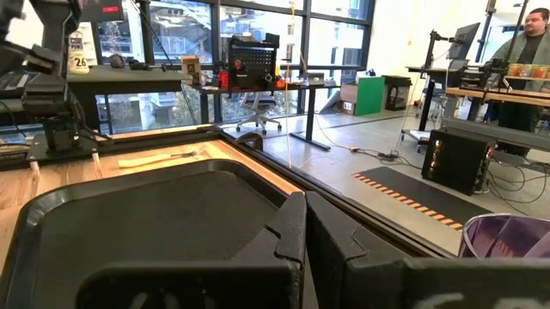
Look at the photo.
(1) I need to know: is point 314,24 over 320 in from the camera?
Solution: no
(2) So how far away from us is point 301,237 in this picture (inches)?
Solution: around 2.7 in
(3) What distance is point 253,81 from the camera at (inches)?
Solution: around 94.9 in
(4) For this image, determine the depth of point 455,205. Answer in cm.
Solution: around 218.5 cm
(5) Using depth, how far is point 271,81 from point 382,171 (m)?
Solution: around 1.417 m
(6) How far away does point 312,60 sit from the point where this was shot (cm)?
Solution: around 477.4 cm
